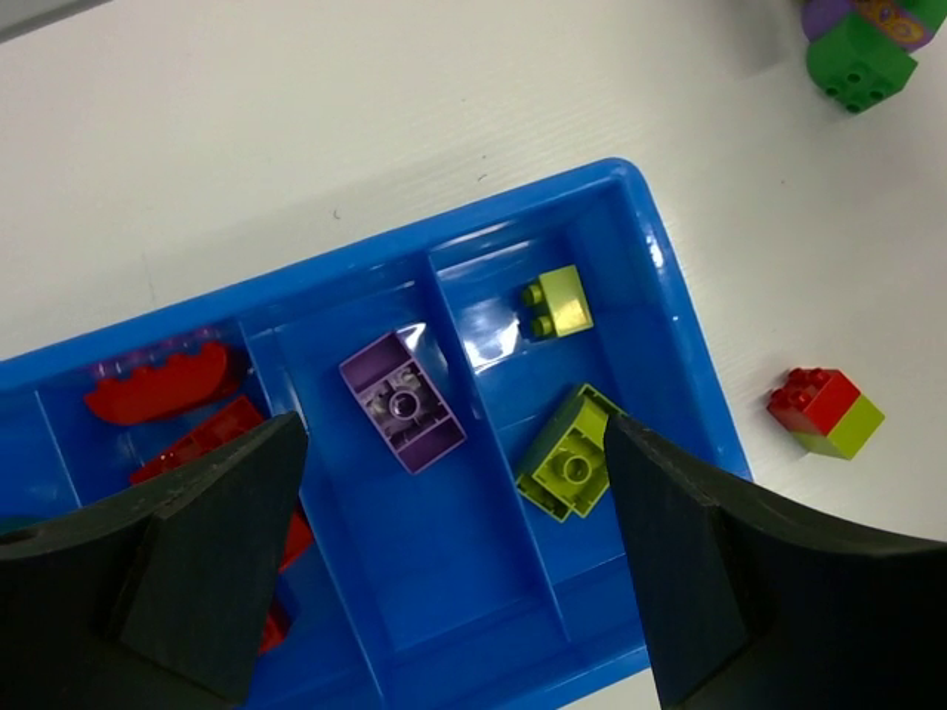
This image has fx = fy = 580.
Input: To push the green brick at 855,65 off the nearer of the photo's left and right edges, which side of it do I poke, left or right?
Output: left
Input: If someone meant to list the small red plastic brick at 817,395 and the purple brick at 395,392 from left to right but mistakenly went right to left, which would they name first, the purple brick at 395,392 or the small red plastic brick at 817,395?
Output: the small red plastic brick
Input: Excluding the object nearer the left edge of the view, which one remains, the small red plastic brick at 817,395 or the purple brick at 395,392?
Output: the small red plastic brick
